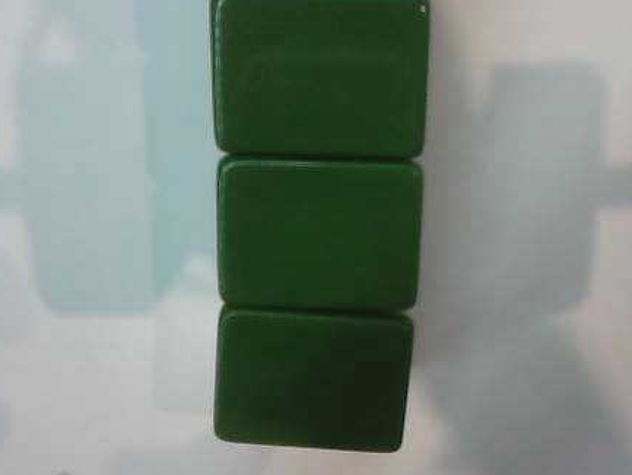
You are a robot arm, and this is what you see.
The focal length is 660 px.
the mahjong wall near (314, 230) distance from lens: 14 centimetres
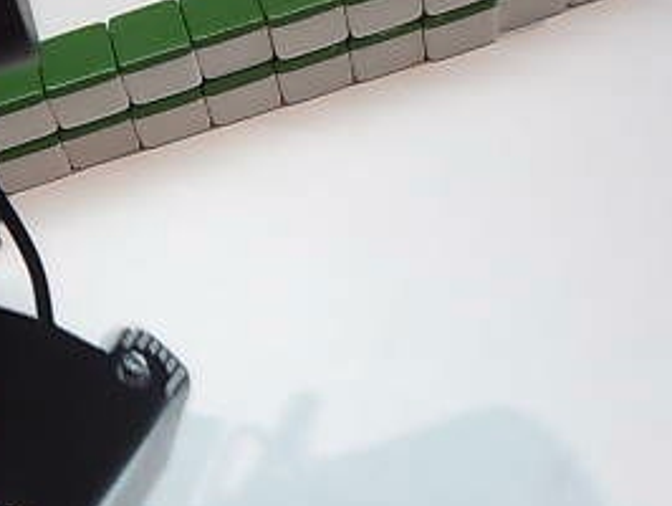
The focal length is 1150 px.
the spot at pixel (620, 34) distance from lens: 50 centimetres
